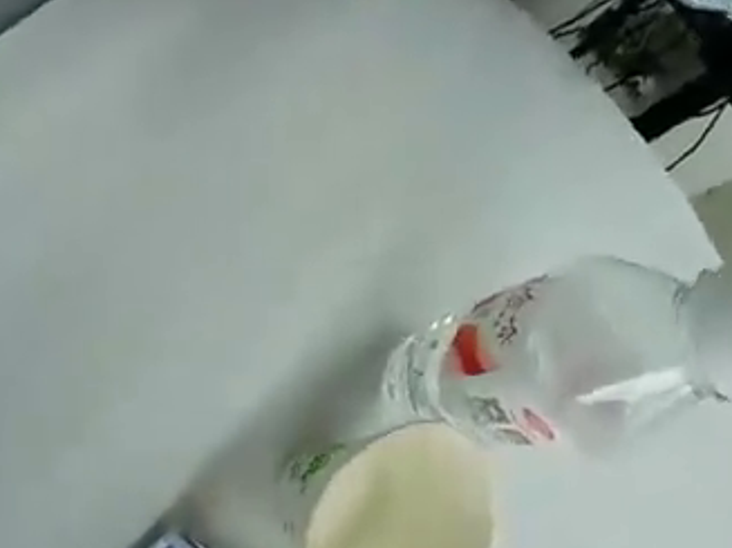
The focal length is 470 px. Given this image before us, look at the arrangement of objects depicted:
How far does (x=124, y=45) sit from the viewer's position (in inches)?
8.91

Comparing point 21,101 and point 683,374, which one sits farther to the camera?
point 21,101

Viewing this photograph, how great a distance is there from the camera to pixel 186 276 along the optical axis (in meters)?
0.202

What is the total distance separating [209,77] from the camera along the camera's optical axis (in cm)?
23.9

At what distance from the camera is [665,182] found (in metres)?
0.403

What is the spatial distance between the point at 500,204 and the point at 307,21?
0.556 feet

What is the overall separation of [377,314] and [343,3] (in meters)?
0.225

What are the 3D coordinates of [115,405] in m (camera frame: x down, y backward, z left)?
(0.053, -0.173, 0.105)

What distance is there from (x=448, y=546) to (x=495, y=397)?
52mm

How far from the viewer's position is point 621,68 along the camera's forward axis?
5.618ft

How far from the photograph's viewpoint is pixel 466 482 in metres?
0.143

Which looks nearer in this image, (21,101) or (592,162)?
(21,101)

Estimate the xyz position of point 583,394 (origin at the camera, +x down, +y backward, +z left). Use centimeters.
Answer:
(2.9, -11.4, -5.9)

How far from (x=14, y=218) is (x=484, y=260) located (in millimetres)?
250

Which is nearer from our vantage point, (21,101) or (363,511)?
(363,511)

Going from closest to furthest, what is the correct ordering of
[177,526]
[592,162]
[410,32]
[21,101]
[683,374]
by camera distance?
1. [683,374]
2. [177,526]
3. [21,101]
4. [410,32]
5. [592,162]

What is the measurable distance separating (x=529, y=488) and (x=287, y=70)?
27.7 centimetres

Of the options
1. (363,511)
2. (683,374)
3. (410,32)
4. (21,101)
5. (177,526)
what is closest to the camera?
(683,374)

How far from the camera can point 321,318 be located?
0.221 m

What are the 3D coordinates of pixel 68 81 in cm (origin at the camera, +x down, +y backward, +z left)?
(-11.5, -20.7, 15.5)

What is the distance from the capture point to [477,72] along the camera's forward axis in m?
0.324

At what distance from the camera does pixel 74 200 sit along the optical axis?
0.192 m

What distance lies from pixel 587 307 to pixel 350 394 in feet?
0.421
